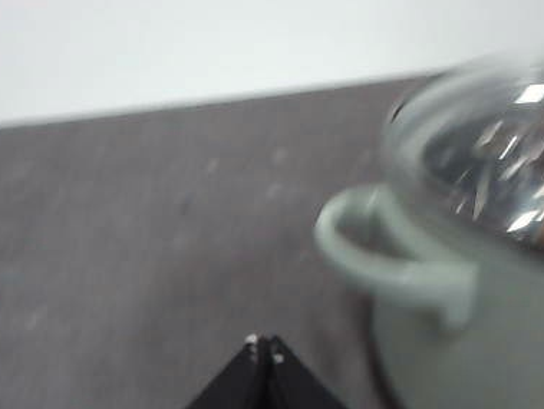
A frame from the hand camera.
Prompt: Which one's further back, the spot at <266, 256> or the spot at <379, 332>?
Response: the spot at <266, 256>

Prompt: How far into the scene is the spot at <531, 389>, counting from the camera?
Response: about 8.4in

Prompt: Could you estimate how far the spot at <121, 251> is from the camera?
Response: about 19.0in

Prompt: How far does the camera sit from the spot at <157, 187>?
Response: about 22.7in

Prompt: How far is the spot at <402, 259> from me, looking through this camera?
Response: about 9.7in

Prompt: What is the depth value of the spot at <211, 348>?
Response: about 14.9in

